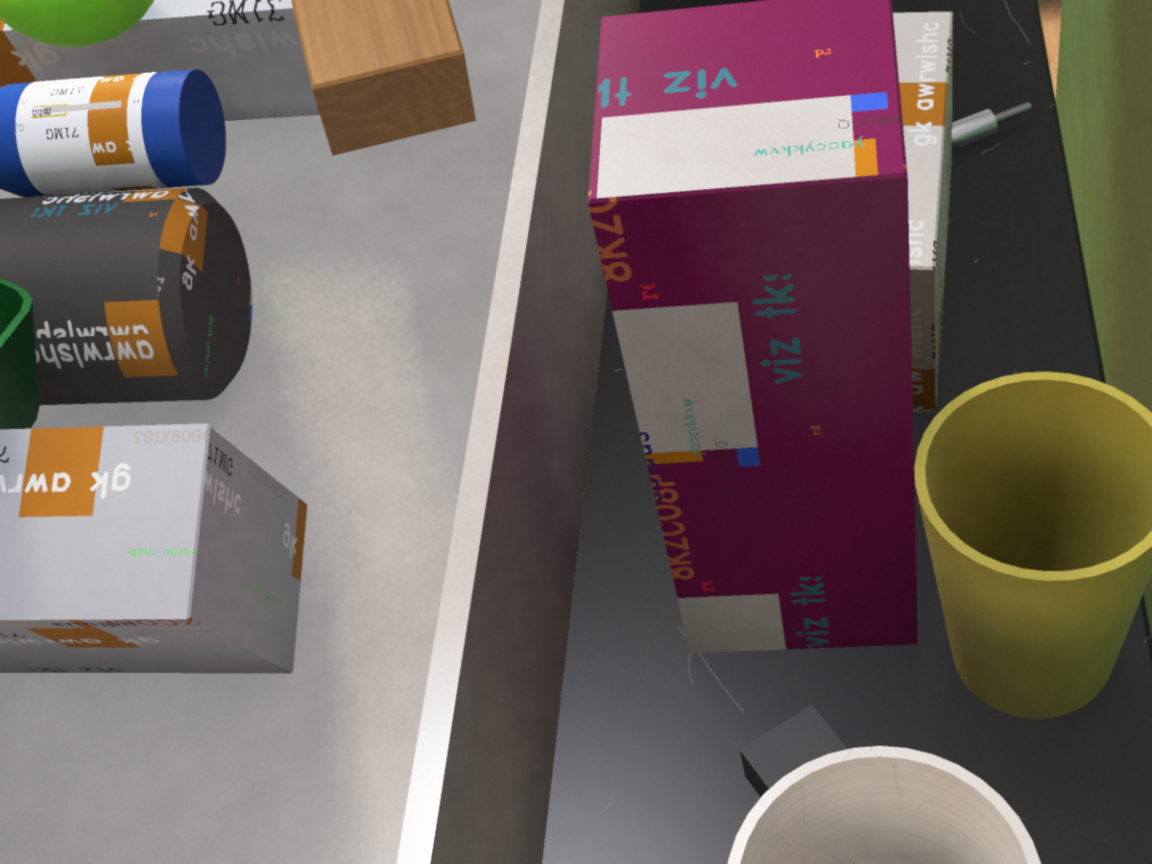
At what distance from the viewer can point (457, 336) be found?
26.88 inches

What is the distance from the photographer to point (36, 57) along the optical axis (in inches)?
29.95

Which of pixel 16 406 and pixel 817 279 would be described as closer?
pixel 817 279

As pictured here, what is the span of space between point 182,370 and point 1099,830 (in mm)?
360

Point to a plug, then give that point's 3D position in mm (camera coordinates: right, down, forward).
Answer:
(983, 125), at (167, -126, 697)

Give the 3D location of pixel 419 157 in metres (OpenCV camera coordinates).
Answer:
(-0.069, -0.121, 0.753)

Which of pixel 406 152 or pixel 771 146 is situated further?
pixel 406 152

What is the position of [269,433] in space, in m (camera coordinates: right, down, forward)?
(-0.121, 0.001, 0.668)

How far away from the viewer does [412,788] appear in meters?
0.430

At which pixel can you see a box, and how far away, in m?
[766, 311], 0.439 m

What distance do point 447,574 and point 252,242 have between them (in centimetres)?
31.3

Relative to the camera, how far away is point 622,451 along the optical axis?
0.637 metres

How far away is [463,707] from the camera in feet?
1.480

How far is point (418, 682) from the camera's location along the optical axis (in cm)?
58.6

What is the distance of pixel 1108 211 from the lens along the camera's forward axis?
1.507m

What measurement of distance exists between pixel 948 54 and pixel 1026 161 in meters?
0.088

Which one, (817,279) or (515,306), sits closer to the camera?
(817,279)

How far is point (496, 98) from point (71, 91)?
201 mm

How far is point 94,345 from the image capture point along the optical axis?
63.3 centimetres
